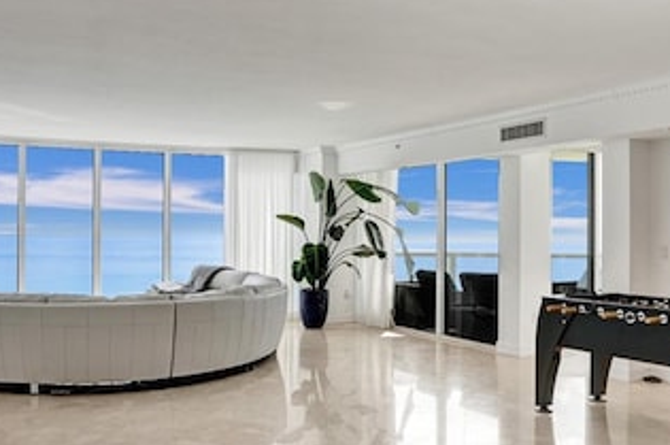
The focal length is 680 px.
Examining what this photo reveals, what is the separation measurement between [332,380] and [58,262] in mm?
12843

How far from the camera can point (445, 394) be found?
5.59m

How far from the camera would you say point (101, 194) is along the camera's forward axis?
365 inches

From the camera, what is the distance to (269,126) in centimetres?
803

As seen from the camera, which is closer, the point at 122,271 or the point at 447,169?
the point at 447,169

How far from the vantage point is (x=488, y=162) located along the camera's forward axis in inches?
329

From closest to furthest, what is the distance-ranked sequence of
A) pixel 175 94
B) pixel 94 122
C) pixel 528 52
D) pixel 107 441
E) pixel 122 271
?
pixel 107 441, pixel 528 52, pixel 175 94, pixel 94 122, pixel 122 271

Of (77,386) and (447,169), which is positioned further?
(447,169)

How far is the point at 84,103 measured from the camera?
639cm

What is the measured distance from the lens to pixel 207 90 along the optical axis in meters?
5.97

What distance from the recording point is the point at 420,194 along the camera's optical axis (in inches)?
363

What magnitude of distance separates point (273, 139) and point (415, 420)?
5.20 metres

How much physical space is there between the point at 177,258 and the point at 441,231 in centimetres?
423

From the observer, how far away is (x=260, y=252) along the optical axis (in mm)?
10063

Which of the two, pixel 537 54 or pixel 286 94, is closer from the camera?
pixel 537 54

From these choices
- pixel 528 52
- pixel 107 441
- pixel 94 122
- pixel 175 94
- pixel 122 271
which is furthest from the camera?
pixel 122 271

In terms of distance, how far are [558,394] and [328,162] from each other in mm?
5137

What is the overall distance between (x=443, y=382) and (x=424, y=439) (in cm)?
178

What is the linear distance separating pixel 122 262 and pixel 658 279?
10.8 m

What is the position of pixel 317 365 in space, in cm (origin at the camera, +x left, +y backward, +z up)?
(19, -674, -141)

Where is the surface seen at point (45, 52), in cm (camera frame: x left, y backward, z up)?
(202, -457, 118)

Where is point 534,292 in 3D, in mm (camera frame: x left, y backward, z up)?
(-2131, -7683, -767)

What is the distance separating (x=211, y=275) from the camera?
8.25 meters
